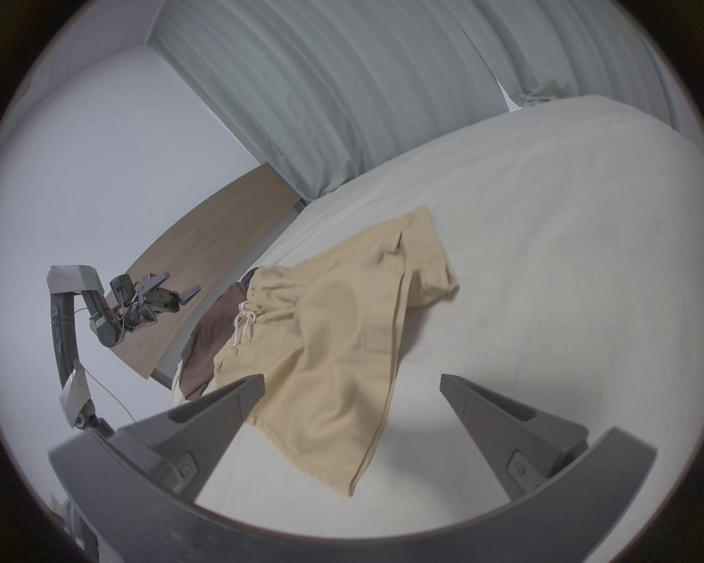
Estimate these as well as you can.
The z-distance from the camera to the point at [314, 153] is 1091 mm.
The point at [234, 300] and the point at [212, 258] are 551 mm apart.
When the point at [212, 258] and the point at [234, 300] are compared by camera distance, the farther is the point at [212, 258].
